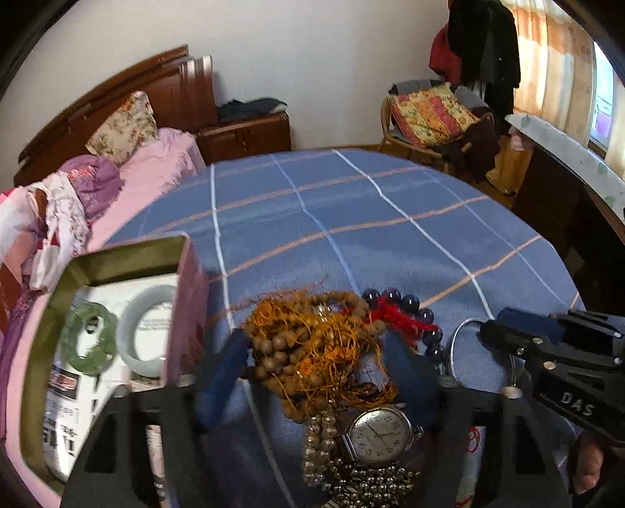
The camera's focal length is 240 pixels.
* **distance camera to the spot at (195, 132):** 1108 mm
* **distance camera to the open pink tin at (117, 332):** 128 mm
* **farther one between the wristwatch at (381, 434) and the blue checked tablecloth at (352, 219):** the blue checked tablecloth
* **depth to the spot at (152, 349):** 137 mm
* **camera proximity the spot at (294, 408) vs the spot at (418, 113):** the spot at (294, 408)
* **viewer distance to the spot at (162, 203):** 255 mm
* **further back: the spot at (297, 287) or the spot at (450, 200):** the spot at (450, 200)
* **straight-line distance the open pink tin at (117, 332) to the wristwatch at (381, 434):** 185 mm
